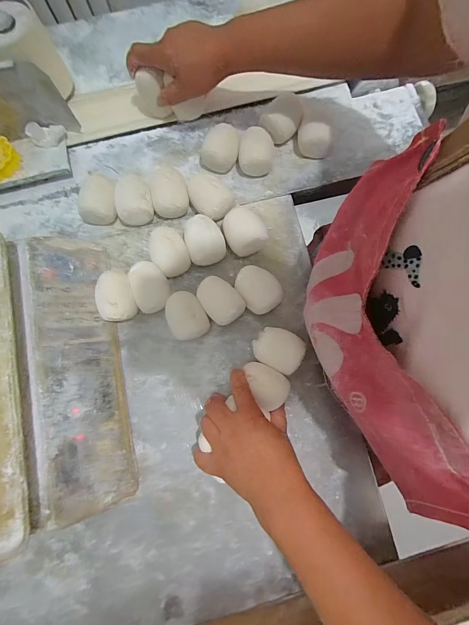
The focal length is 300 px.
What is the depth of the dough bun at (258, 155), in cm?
42.6
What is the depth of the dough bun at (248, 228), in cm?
40.4
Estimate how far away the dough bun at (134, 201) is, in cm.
41.6
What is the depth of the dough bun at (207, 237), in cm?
40.4
